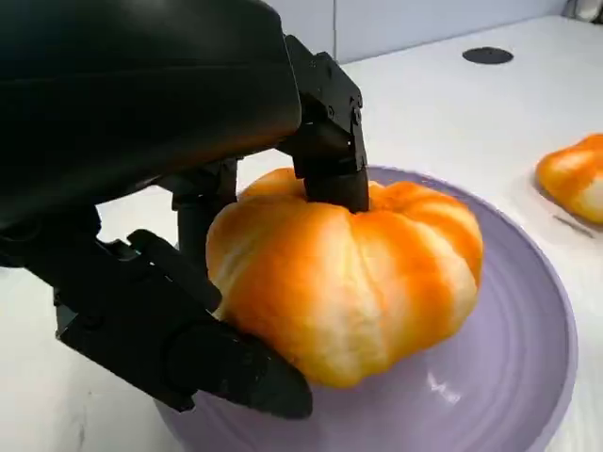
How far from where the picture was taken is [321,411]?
6.37 inches

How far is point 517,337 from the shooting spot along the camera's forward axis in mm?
174

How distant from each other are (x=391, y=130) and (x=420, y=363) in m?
0.228

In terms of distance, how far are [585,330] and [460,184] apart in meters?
0.127

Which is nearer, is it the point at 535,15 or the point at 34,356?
the point at 34,356

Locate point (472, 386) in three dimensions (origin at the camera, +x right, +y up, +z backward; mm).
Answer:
(73, -71, -163)

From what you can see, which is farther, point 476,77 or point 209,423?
point 476,77

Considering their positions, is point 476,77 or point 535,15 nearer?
point 476,77

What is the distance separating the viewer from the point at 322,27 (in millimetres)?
436

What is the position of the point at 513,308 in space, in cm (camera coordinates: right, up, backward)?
(10.3, -4.1, -18.4)

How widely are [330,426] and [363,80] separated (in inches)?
14.82

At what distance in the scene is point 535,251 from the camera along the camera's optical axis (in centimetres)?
18.9

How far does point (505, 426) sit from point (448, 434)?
2.2cm

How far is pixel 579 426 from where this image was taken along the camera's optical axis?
15.3 centimetres

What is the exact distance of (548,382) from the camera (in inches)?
5.86

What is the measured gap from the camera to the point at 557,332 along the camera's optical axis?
161 mm

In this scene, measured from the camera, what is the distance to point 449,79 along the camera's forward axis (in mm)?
411
